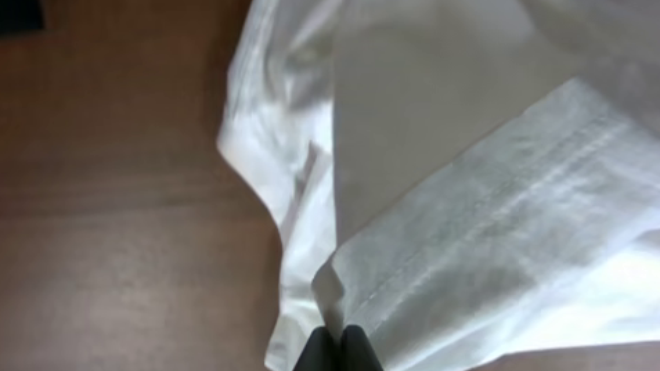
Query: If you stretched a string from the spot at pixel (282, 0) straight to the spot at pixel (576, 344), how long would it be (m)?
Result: Around 0.266 m.
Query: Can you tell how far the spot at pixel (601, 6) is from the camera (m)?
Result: Depth: 0.197 m.
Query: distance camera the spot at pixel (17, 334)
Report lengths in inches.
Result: That's 11.9 in.
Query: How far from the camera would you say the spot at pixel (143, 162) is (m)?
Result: Looks like 0.243 m.
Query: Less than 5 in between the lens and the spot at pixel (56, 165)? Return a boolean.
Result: false
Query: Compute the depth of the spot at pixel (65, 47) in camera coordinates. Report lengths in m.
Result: Roughly 0.218 m from the viewpoint.
